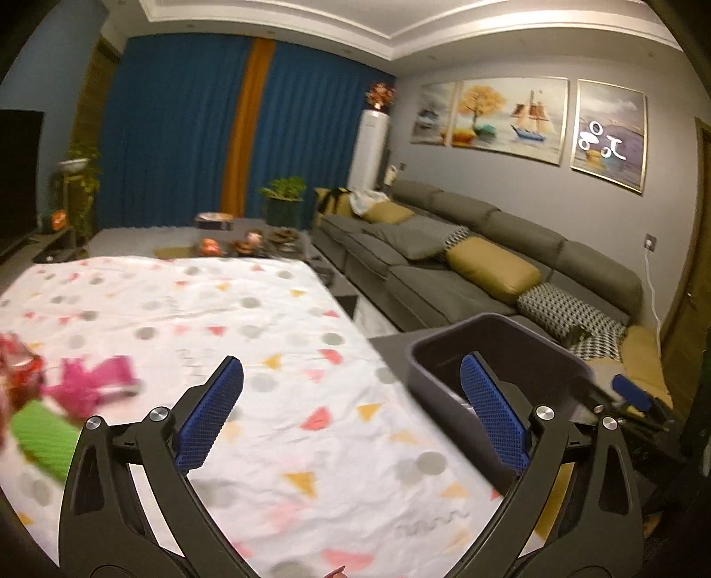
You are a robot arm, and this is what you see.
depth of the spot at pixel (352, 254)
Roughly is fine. About 2.0 meters
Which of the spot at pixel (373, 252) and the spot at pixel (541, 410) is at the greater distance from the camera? The spot at pixel (373, 252)
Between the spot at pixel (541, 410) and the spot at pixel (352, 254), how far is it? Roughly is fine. About 2.0 meters
